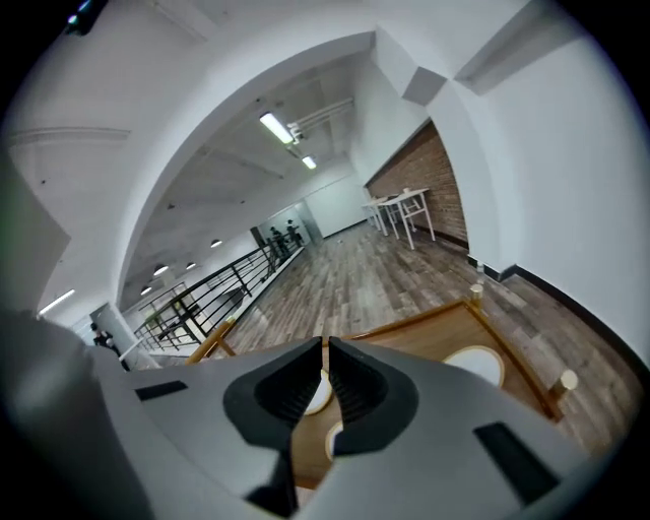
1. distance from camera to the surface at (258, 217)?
Estimated at 193.5 in.
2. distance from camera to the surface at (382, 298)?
Estimated at 57.8 in.
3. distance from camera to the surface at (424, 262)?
Estimated at 64.4 in.
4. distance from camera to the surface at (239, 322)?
Estimated at 101.0 in.
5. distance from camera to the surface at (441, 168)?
Estimated at 50.9 in.
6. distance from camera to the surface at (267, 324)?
Estimated at 80.8 in.
